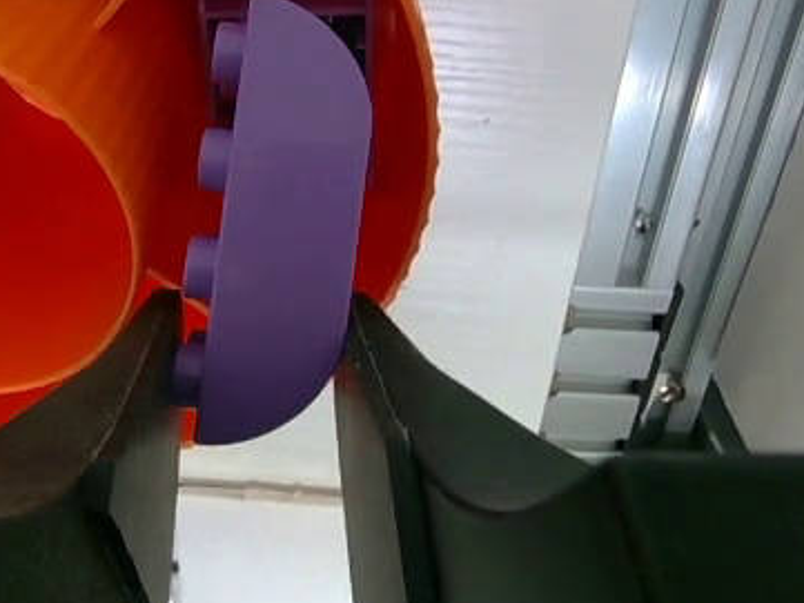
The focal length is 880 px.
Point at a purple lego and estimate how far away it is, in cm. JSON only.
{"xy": [290, 163], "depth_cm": 11.9}
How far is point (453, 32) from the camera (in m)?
0.228
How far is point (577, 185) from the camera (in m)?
0.249
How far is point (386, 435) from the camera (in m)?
0.092
